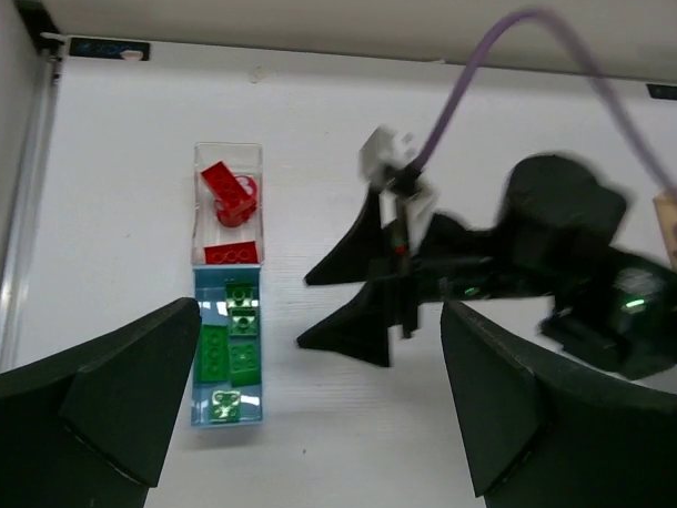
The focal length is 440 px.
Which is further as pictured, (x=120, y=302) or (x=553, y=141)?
(x=553, y=141)

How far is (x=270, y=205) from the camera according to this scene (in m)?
0.591

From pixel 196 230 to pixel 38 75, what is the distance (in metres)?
0.342

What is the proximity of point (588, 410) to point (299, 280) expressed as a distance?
0.509 meters

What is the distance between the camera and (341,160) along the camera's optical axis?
635 millimetres

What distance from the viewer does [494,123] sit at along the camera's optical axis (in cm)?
71.2

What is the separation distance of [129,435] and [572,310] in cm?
29.1

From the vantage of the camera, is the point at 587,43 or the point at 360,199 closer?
the point at 360,199

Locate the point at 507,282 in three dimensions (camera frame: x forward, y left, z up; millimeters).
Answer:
(314, -122, -20)

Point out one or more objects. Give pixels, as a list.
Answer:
- clear container (224,158)

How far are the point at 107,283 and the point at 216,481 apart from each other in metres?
0.263

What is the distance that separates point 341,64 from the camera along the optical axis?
0.694 metres

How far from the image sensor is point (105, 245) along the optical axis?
1.744 ft

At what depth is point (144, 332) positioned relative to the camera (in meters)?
0.110

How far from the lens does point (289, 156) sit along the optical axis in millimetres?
621

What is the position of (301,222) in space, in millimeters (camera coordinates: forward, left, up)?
(591, 50, 43)

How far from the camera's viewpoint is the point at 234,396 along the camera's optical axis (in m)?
0.487

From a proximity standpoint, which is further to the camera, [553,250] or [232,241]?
[232,241]
